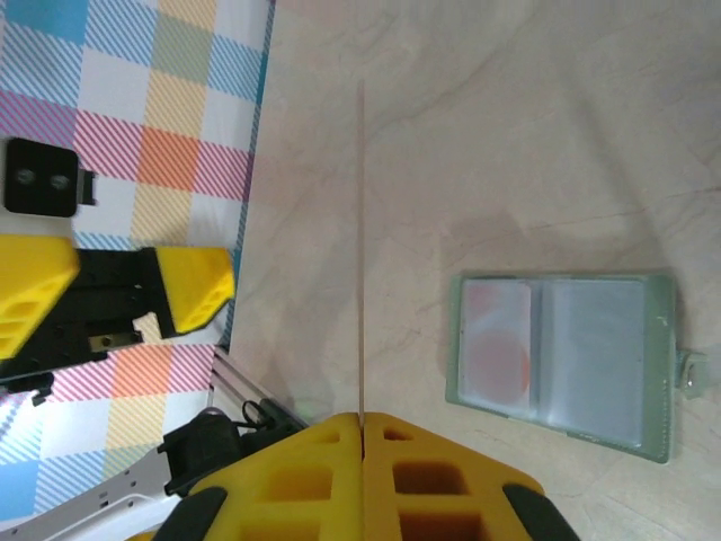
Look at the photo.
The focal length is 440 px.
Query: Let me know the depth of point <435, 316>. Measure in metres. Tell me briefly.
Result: The range from the camera to point <435, 316> is 0.387 m.
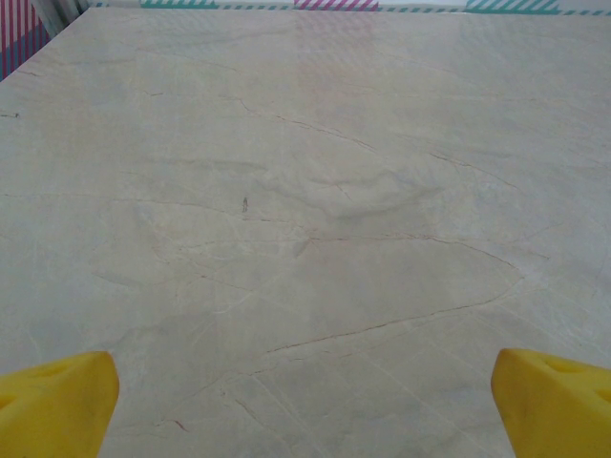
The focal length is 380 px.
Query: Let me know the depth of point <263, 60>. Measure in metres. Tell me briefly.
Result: The range from the camera to point <263, 60> is 0.315 m.
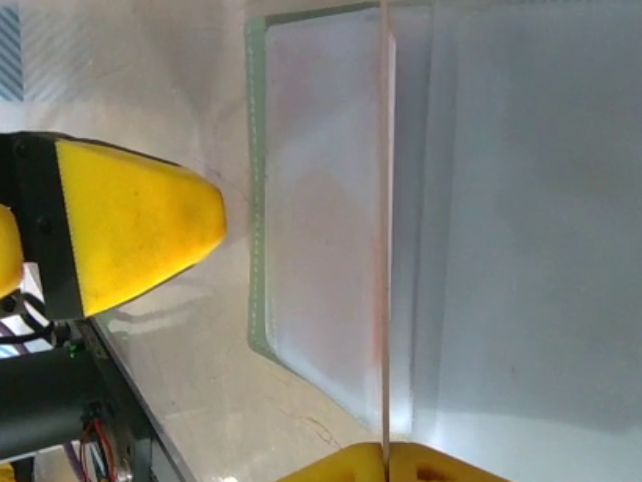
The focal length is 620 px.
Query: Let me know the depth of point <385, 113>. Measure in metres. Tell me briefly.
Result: The range from the camera to point <385, 113> is 0.125 m.
